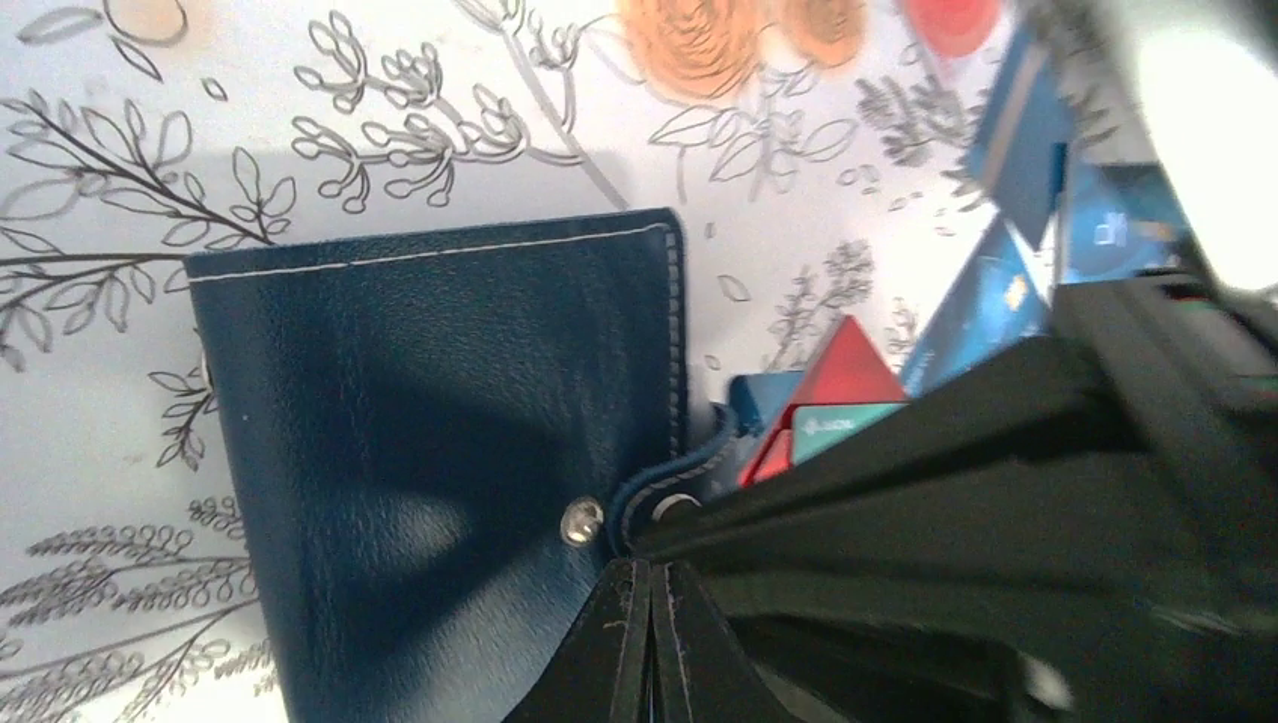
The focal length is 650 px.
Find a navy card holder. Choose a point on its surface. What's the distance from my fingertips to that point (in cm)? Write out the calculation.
Where the fingertips would meet: pixel (654, 595), depth ≈ 9.5 cm
Navy card holder: pixel (445, 365), depth ≈ 10.0 cm
Ahead = object depth − fingertip depth = 10.0 − 9.5 = 0.5 cm
Right of the fingertips ≈ -3.2 cm
Down from the fingertips ≈ -3.4 cm
Distance = √(ahead² + right² + down²) = √(0.5² + (-3.2)² + (-3.4)²) = 4.7 cm
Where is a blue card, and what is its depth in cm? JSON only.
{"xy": [992, 312], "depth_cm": 21.0}
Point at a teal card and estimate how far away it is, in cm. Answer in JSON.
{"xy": [828, 422], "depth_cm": 16.8}
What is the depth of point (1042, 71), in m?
0.212
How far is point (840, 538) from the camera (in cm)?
9.0
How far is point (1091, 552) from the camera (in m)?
0.068
